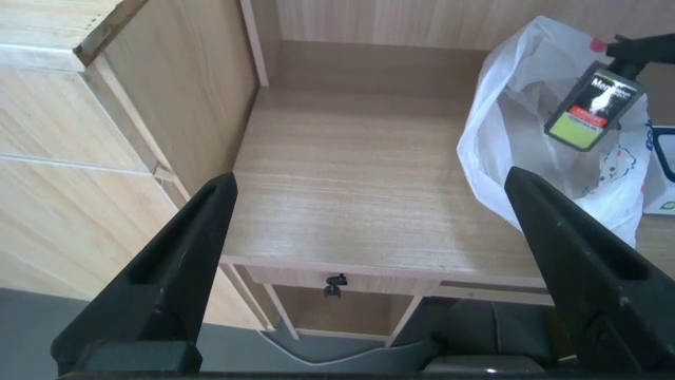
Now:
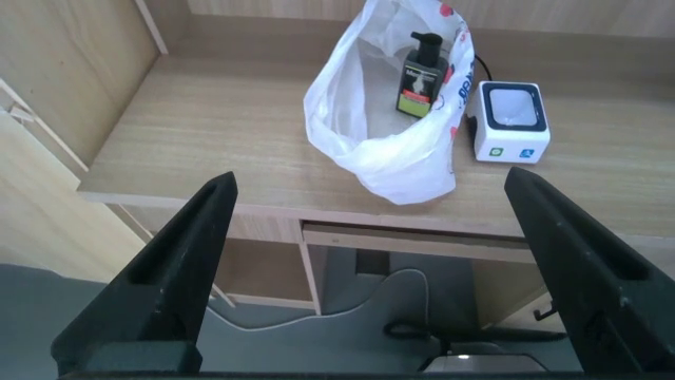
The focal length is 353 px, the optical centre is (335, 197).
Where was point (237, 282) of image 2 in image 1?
[308, 315]
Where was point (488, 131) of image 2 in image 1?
[667, 183]
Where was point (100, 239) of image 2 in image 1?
hidden
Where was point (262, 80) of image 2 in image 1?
[379, 117]
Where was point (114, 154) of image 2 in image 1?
[239, 208]
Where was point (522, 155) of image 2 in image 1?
out of view
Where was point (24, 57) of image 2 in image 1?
[169, 111]
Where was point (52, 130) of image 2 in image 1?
[183, 187]
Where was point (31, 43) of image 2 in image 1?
[175, 95]
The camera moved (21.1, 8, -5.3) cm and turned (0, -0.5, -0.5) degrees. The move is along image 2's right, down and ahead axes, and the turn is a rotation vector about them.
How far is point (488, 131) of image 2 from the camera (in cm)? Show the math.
Match in image 1: (667, 183)
Lens distortion: small
Corrected for the turn = (667, 183) rotated by (0, 0.5, 0.5) degrees = (673, 186)
Parallax in x = 673 - 488 = 185 px
Pixels from centre = 673 - 335 = 338 px
Depth = (focal length * move right - pixels from centre * move ahead) / parallax = (353 * 21.1 - 338 * (-5.3)) / 185 = (7448.3 - (-1791.4)) / 185 = 9239.7 / 185 = 49.9 cm
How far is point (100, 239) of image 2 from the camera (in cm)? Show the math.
Match in image 1: hidden, so can't triangulate
Estimated depth ≈ 75.8 cm
